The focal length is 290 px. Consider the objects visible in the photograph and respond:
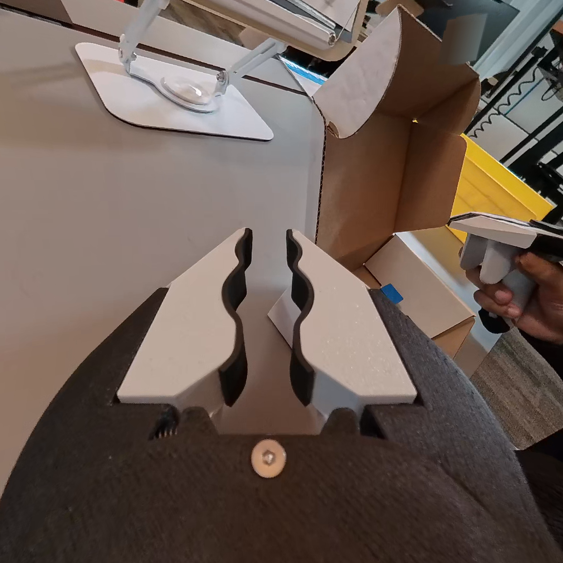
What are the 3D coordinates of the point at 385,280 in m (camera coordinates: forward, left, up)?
(0.311, -0.110, 0.003)

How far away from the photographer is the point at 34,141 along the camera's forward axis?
21.6 cm

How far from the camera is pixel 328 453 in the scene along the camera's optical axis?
5.4cm

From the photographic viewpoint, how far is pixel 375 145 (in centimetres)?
20.6

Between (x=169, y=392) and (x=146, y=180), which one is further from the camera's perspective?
(x=146, y=180)

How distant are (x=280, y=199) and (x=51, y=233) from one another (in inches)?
8.75

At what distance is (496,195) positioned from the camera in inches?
17.95

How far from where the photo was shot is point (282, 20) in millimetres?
255

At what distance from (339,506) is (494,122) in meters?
6.620

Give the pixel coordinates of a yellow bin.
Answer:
(487, 201)

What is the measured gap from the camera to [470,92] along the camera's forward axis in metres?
0.203

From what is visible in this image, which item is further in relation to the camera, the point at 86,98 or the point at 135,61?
the point at 135,61

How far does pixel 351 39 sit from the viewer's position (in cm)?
34.2

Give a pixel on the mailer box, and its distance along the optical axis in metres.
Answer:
(376, 179), 0.223 metres

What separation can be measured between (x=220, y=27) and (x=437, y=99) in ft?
13.560

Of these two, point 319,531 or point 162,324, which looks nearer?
point 319,531

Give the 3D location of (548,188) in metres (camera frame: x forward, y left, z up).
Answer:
(1.848, -1.695, 0.601)

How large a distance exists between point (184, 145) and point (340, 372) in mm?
317

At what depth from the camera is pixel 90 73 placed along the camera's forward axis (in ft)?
0.964
